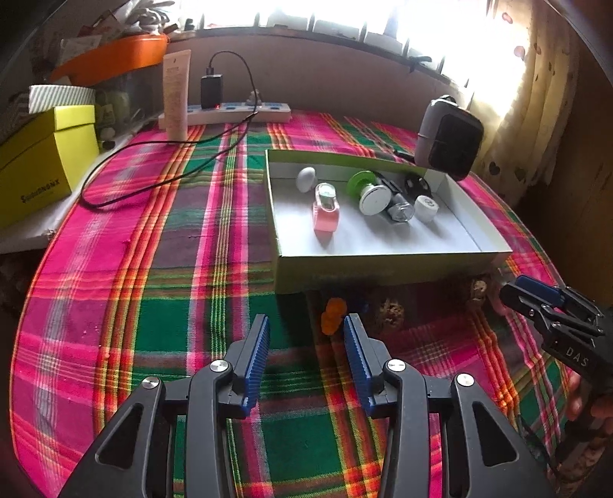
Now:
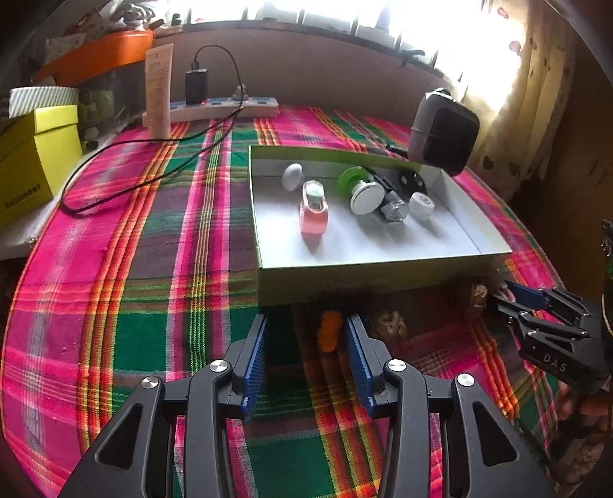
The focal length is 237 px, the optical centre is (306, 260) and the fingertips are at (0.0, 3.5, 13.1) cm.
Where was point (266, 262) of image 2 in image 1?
[283, 255]
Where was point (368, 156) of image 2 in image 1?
[377, 161]
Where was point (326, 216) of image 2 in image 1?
[337, 215]
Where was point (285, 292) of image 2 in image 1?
[300, 281]
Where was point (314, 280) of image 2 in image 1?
[326, 272]
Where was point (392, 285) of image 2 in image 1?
[397, 279]
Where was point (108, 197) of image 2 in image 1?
[129, 193]
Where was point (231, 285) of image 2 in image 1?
[250, 275]
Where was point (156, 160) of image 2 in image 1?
[175, 161]
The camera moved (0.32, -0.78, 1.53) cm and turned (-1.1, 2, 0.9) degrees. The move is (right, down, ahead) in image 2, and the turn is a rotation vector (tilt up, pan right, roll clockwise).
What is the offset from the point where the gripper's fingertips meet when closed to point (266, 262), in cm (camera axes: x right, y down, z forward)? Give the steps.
Same point in image 1: (283, 255)
Lens distortion: small
Without the rotation = (283, 255) rotated by (1.1, -2, -0.9) degrees = (274, 251)
Shift in y = 251 − 262 = -11 px
Pixels from centre = 251 − 260 = -9 px
Depth = (focal length × move down − pixels from centre × move ahead) ÷ shift = (237 × (-0.78) − (-9) × 1.53) ÷ (-11) = (-184.86 − (-13.77)) ÷ (-11) = -171.09 ÷ (-11) = 15.6 cm
Right of the camera = (x − centre x) × depth ÷ focal length = (266 − 306) × 15.6 ÷ 237 = -2.6 cm
Down from the camera = (y − centre y) × depth ÷ focal length = (262 − 260) × 15.6 ÷ 237 = 0.1 cm
Offset = (right, down, depth) − fingertips = (-2.6, 0.1, 15.6) − (0.0, 3.5, 13.1) = (-2.6, -3.4, 2.5) cm
Would the fingertips close on that exact spot? no
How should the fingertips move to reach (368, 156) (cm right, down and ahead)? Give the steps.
Same point in image 1: (377, 161)
Lens distortion: small
Without the rotation = (377, 161) rotated by (1.1, -2, -0.9) degrees = (367, 156)
Shift in x = 367 − 368 = -1 px, too small to triangulate
Estimated depth ≈ 23.1 cm
Right of the camera ≈ 6.7 cm
Down from the camera ≈ -11.2 cm
Offset = (right, down, depth) − fingertips = (6.7, -11.2, 23.1) − (0.0, 3.5, 13.1) = (6.7, -14.7, 10.0) cm
Would the fingertips close on that exact spot? no
